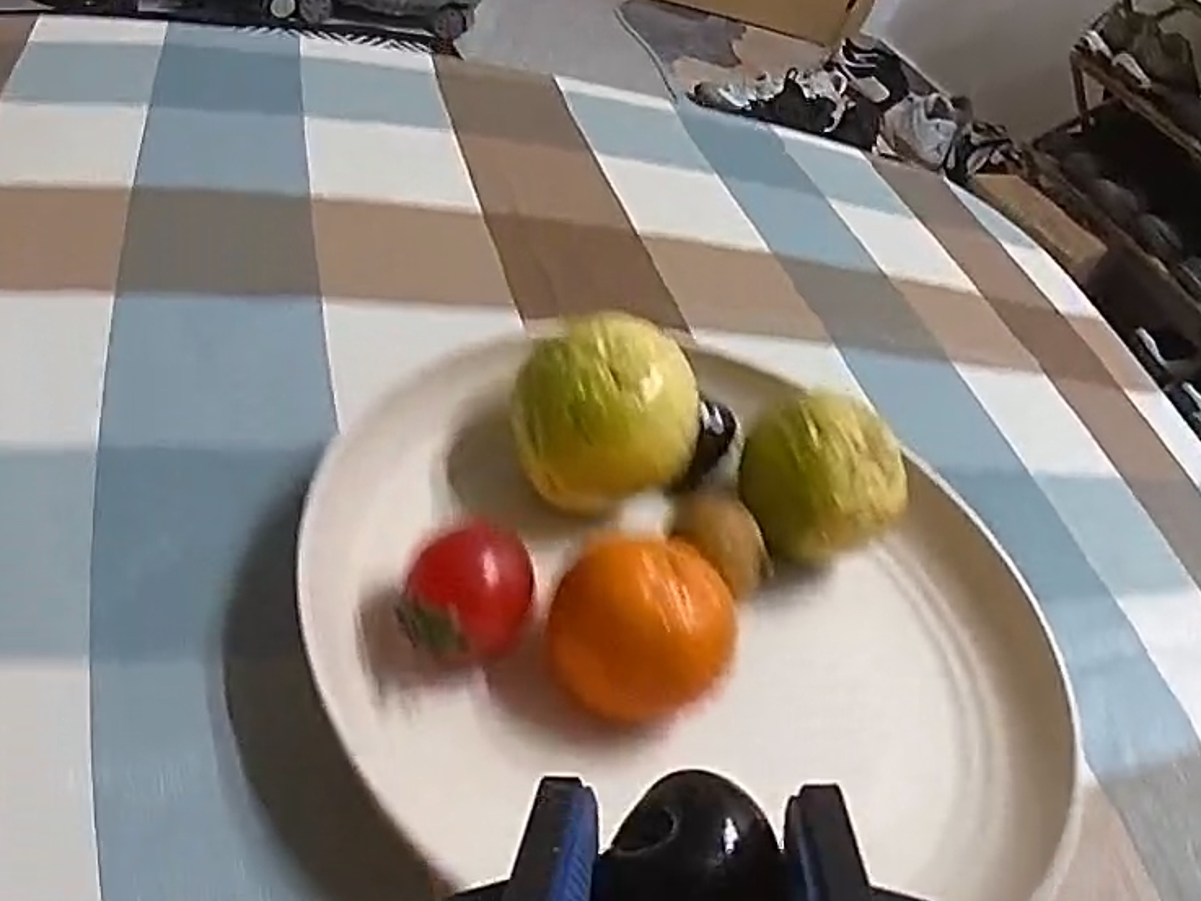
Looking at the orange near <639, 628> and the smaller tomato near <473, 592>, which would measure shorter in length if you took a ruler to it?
smaller tomato
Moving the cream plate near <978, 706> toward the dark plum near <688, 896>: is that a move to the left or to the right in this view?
left
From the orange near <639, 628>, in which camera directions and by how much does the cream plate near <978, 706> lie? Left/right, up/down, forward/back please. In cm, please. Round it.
right 9, down 3, forward 6
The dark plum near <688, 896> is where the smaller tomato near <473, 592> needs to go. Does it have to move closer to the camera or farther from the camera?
closer
